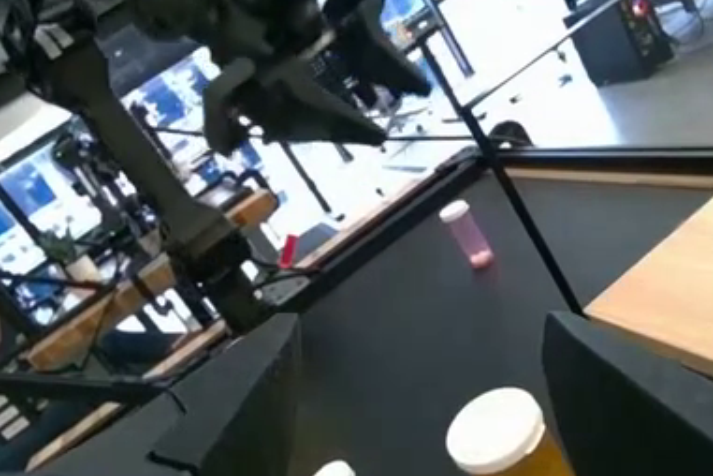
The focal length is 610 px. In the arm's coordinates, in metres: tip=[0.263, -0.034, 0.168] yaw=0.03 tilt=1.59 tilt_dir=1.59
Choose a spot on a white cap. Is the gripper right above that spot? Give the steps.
White cap: at (496, 430)
Going straight down, the gripper lands: below the image
Gap right in the image ≈ -0.019 m
Gap up in the image ≈ 0.126 m
Image right, in the arm's axes = (cos(yaw), sin(yaw)) = (cos(0.03), sin(0.03)) = (1.000, 0.030)
Image up, in the arm's axes = (-sin(yaw), cos(yaw)) = (-0.030, 1.000)
Move = gap right × image right + gap up × image up = -0.019 × (1.000, 0.030) + 0.126 × (-0.030, 1.000) = (-0.023, 0.125) m
Goal = tip + move = (0.263, -0.034) + (-0.023, 0.125) = (0.240, 0.091) m
Distance to move = √((-0.023)² + 0.125²) = 0.127 m
Lined up (within 0.02 m)? 0.127 ≥ 0.02, so no
